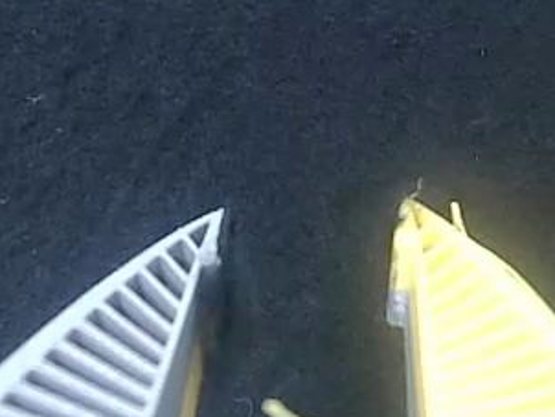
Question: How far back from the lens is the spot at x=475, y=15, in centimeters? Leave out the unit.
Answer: 21.2

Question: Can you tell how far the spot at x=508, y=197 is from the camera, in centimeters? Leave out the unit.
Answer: 18.5

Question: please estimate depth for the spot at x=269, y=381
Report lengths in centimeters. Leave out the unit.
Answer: 16.6

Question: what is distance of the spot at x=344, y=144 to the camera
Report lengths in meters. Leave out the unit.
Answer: 0.191

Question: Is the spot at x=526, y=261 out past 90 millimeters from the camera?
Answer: Yes

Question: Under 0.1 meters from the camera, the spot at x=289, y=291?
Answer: No

